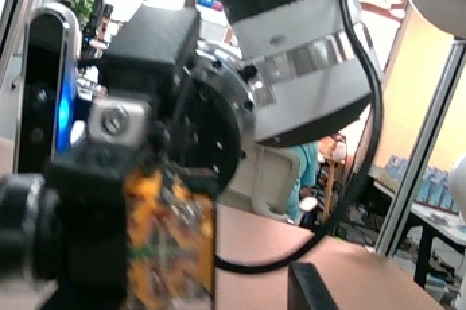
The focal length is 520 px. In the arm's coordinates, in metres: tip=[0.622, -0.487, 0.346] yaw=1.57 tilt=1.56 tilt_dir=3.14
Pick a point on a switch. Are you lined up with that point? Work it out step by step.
Switch: at (169, 243)
Spot straight below the gripper: below the picture
Offset right in the picture ≈ 0.010 m
Offset up in the picture ≈ 0.024 m
Picture right, in the arm's axes = (cos(yaw), sin(yaw)) = (cos(1.57), sin(1.57)) = (0.001, 1.000)
Picture up, in the arm's axes = (-sin(yaw), cos(yaw)) = (-1.000, 0.001)
Move = offset right · picture right + offset up · picture up = 0.010 · (0.001, 1.000) + 0.024 · (-1.000, 0.001) = (-0.024, 0.010) m
Goal = tip + move = (0.622, -0.487) + (-0.024, 0.010) = (0.598, -0.477) m
Distance to move = √((-0.024)² + 0.010²) = 0.026 m
Lined up (within 0.02 m)? 0.026 ≥ 0.02, so no
